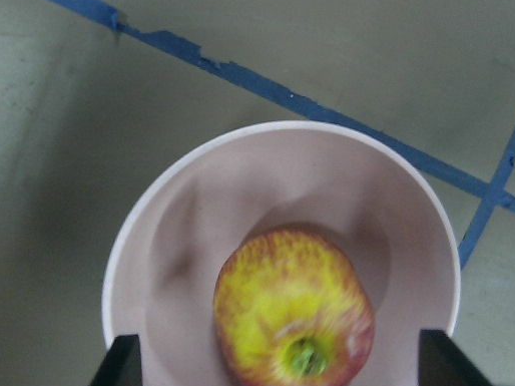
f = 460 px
Shift needed to aim at the bowl seen at (325,176), excluding any forward motion? Use centimeters. Round it. Spell it out.
Answer:
Three centimetres right; five centimetres up
How far forward, along the gripper's axis, is the bowl seen at (325,176) from the tips of the jaws? Use centimeters. Round it. Spell it out.
Answer:
Nine centimetres
Does the end effector need a leftward or rightward shift to align with the apple?
Answer:
Right
Tell me whether the jaws would still fall short of the apple once pushed 6 centimetres along their axis. Write 1 for yes and 0 for no.
Answer:
0
